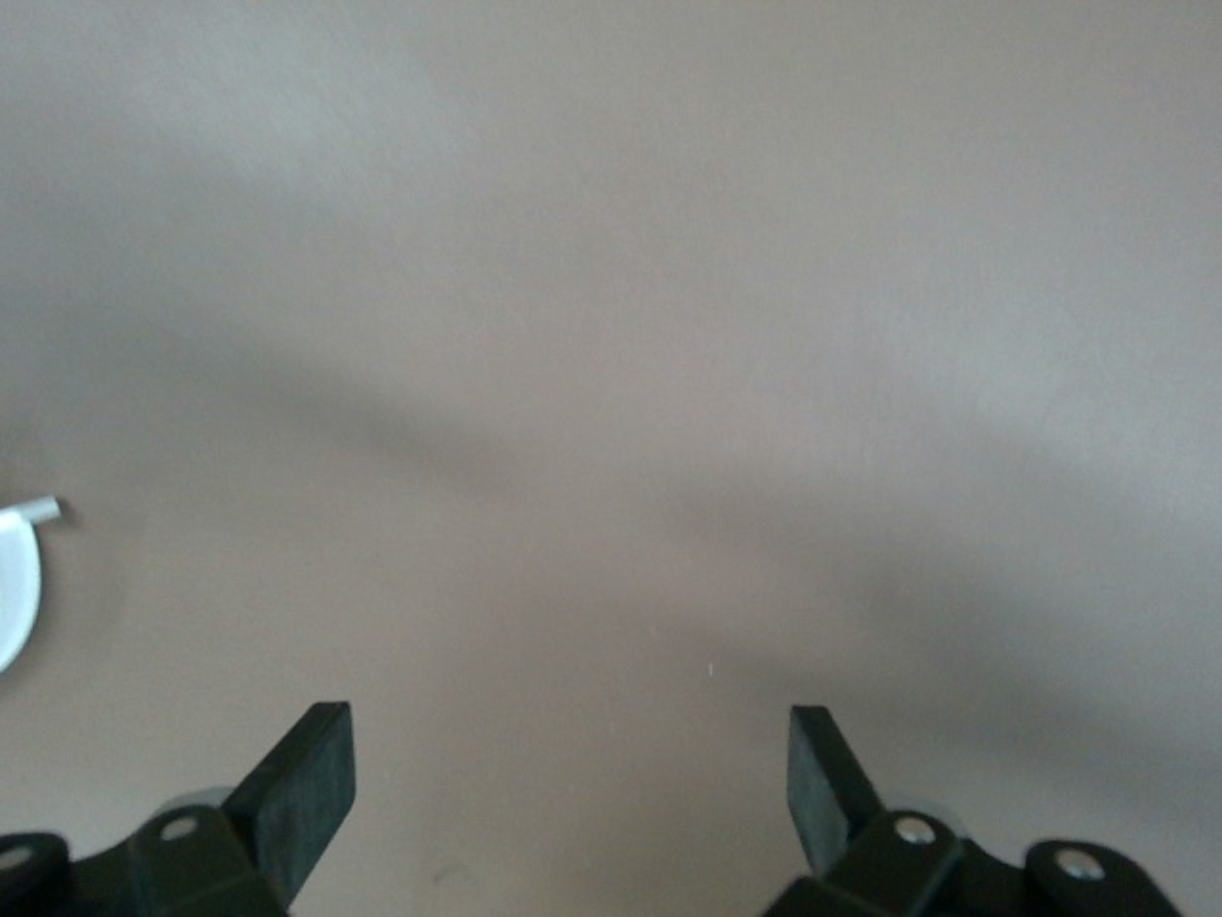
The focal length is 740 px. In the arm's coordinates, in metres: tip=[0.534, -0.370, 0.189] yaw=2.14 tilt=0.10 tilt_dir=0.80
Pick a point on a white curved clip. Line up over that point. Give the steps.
White curved clip: pixel (20, 545)
Spot straight below the gripper: (586, 522)
Offset right in the image ~ -0.265 m
Offset up in the image ~ -0.002 m
Image right, in the arm's axes = (cos(yaw), sin(yaw)) = (cos(2.14), sin(2.14)) = (-0.539, 0.842)
Image up, in the arm's axes = (-sin(yaw), cos(yaw)) = (-0.842, -0.539)
Move = offset right * image right + offset up * image up = -0.265 * (-0.539, 0.842) + (-0.002) * (-0.842, -0.539) = (0.145, -0.222) m
New position = tip + move = (0.534, -0.370) + (0.145, -0.222) = (0.679, -0.592) m
Distance to move = sqrt(0.145**2 + (-0.222)**2) = 0.265 m
Lined up already (within 0.02 m)? 0.265 >= 0.02, so no
